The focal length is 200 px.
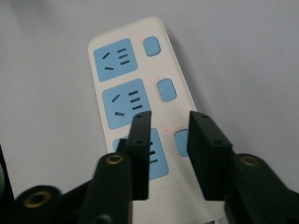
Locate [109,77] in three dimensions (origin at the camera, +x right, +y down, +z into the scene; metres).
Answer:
(-0.033, -0.028, 0.166)

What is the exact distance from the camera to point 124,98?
157 millimetres

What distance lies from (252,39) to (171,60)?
83 mm

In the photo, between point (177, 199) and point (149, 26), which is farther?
point (149, 26)

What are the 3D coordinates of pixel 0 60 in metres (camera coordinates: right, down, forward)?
(-0.178, -0.062, 0.241)

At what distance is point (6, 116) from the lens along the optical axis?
8.34 inches

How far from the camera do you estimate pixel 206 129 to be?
0.081 metres

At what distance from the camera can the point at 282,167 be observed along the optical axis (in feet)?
0.479

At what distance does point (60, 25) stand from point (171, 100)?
6.99 inches

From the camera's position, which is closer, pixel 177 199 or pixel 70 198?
pixel 70 198

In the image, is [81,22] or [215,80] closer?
[215,80]

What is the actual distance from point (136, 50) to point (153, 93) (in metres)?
0.044

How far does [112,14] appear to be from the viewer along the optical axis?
0.228 m

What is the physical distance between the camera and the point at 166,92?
15.2 centimetres

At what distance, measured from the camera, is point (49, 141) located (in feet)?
0.632

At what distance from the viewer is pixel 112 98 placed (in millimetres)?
159

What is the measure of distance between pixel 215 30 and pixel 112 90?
0.378 ft

